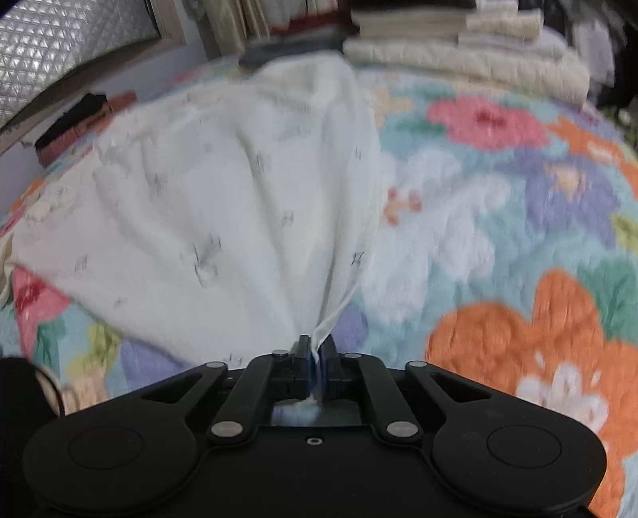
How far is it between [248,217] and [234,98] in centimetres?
32.9

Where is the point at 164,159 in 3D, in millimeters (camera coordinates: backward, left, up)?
(-299, 172, 139)

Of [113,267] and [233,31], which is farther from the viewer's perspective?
[233,31]

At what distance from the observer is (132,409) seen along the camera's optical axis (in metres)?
0.058

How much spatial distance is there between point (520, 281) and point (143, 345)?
0.226 meters

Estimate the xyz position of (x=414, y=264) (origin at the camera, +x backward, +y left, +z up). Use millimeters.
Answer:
(-172, -60, 8)

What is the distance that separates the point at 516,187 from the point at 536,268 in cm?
7.1

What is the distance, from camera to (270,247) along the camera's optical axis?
7.07 inches

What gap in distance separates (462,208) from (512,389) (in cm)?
12.4

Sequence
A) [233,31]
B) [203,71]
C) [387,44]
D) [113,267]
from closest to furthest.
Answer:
[113,267] < [387,44] < [203,71] < [233,31]

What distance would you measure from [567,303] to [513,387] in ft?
0.209

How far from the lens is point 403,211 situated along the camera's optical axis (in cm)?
19.7

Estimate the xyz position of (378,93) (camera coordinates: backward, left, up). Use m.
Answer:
(-0.361, -0.093, 0.264)

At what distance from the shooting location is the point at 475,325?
140 millimetres

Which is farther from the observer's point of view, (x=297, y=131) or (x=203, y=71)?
(x=203, y=71)

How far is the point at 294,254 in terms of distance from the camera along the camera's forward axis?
17.3 cm

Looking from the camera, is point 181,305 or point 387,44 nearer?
point 181,305

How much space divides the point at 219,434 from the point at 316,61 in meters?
0.478

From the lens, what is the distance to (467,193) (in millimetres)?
188

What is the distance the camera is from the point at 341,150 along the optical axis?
0.789 feet

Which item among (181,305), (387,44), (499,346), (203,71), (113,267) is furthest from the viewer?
(203,71)

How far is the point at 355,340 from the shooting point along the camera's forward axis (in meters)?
0.152

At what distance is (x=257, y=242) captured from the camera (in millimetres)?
183
